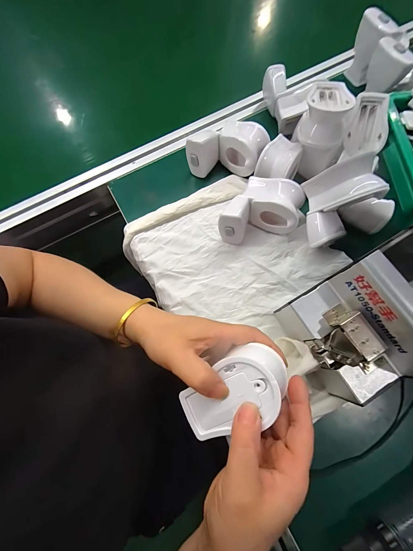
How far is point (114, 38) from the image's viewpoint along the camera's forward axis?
894 mm

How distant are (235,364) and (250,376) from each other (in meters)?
0.015

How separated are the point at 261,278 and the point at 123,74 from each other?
1206 mm

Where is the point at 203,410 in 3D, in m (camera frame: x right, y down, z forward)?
(-0.002, 0.121, 0.220)

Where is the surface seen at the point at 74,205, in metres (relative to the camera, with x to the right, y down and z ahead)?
(-0.232, -0.122, 0.430)

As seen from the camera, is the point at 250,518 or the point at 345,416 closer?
the point at 250,518

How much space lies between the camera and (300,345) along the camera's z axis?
0.303 metres

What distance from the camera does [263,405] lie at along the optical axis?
0.204 m

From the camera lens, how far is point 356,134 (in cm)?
38.1

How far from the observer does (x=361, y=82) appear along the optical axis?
457 mm

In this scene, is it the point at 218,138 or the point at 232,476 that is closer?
the point at 232,476

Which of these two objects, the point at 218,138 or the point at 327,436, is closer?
the point at 327,436

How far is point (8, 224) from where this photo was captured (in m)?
0.407

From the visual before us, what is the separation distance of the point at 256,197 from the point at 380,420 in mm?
338

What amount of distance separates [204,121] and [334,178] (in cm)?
27.4

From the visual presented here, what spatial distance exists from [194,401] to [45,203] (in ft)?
1.315

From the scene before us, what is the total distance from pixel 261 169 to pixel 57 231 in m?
0.398

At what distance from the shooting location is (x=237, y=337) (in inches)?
9.70

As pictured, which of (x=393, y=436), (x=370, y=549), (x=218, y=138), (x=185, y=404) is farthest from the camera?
(x=218, y=138)

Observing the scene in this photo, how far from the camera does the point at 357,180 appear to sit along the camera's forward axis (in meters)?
0.299

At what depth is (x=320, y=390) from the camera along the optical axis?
0.326 meters

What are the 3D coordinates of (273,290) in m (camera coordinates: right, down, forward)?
(0.100, 0.023, 0.369)

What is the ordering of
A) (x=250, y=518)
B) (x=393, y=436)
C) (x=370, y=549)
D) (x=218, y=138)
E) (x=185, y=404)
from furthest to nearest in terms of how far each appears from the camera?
(x=218, y=138)
(x=393, y=436)
(x=370, y=549)
(x=185, y=404)
(x=250, y=518)
